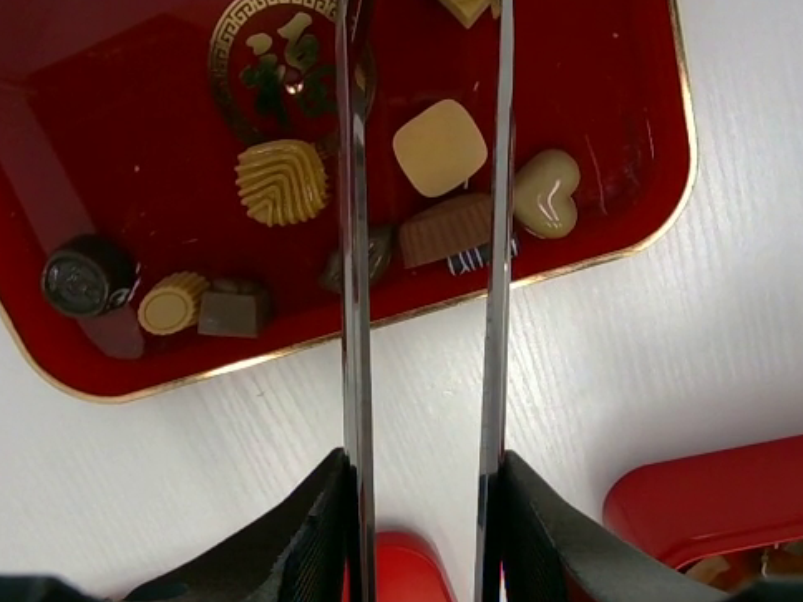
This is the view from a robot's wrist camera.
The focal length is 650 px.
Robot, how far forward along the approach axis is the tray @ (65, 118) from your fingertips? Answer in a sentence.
The fingertips would draw even with the tray @ (65, 118) after a forward move of 12.8 cm.

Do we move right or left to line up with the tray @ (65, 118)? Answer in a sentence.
Horizontally, the tray @ (65, 118) is offset from the gripper to the left.

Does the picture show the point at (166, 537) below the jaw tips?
Yes.

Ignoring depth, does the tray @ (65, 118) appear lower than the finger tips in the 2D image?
No.

